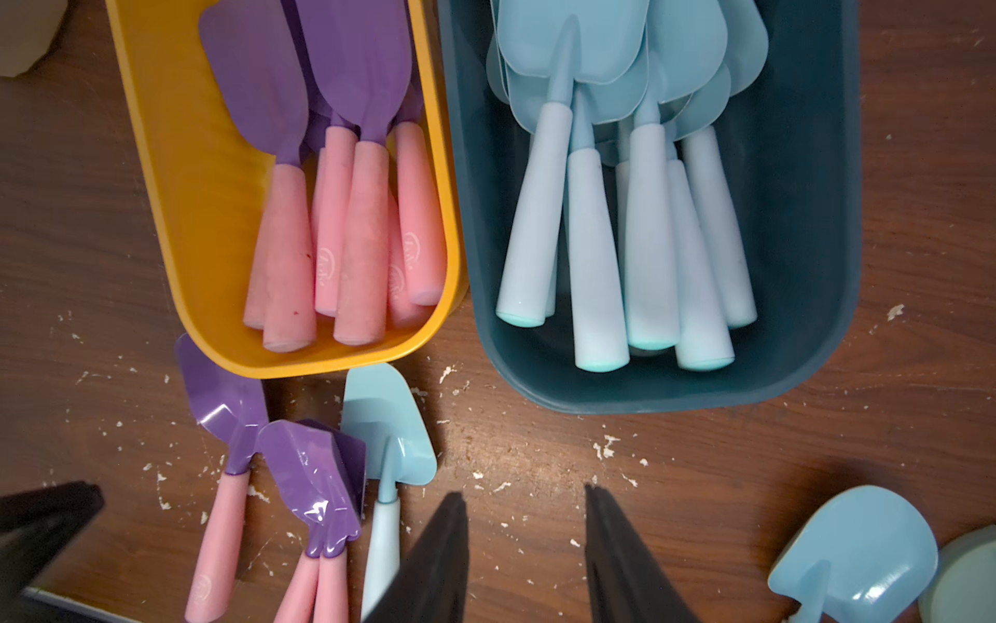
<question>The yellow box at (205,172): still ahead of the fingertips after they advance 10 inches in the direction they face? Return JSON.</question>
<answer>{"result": false}</answer>
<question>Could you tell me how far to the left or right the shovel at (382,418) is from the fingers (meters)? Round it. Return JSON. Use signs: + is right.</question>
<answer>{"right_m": -0.09}</answer>
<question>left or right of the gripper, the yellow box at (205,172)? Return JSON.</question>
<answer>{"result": "left"}</answer>
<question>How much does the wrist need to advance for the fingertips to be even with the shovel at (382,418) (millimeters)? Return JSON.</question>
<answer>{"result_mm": 127}</answer>
